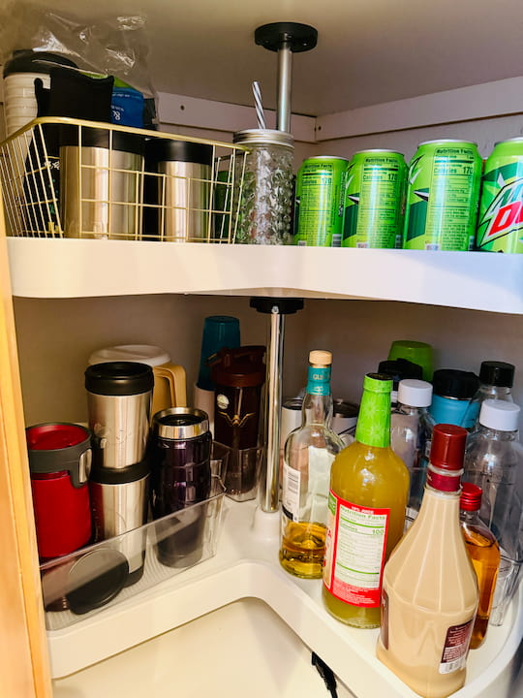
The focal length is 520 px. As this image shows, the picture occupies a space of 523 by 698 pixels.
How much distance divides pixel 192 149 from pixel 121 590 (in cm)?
59

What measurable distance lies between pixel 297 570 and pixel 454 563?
27 centimetres

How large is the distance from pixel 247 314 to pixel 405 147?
483 mm

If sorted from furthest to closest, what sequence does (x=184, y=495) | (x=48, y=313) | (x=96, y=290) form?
(x=48, y=313), (x=184, y=495), (x=96, y=290)

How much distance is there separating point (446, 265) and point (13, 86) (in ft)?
1.83

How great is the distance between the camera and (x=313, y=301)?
4.25ft

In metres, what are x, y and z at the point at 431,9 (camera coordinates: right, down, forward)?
(0.20, -0.40, 0.62)

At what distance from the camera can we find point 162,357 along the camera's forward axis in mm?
908

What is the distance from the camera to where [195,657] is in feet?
2.66

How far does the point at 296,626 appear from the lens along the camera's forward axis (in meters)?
0.71

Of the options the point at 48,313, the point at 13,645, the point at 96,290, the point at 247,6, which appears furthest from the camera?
the point at 48,313

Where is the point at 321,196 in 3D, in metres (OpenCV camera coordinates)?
(0.08, -0.20, 0.69)

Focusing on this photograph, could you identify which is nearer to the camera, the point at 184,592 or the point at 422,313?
the point at 184,592

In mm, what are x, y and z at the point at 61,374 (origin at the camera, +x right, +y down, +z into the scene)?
(-375, 48, 969)

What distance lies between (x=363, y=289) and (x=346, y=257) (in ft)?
0.15

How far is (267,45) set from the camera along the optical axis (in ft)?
2.44

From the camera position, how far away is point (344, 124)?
3.65 ft

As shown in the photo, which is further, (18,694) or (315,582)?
(315,582)

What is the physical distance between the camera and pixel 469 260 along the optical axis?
51cm

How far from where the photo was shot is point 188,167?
0.63 meters

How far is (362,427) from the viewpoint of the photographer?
62 cm

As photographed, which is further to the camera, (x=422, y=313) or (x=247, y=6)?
(x=422, y=313)

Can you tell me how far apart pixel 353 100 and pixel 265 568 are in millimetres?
878
